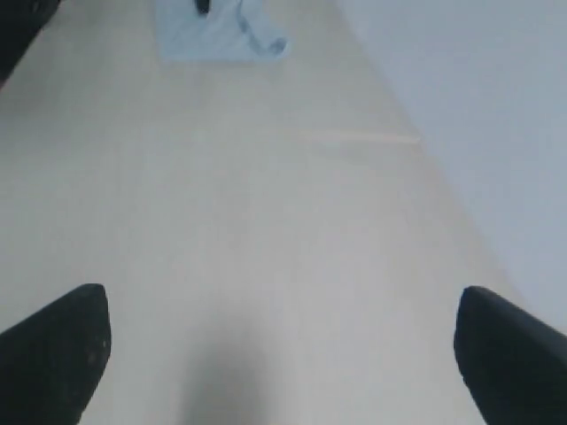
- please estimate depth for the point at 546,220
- Somewhere near 45.1 centimetres.
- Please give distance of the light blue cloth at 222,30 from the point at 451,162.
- ~37.7 centimetres
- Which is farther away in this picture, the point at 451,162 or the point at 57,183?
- The more distant is the point at 451,162.
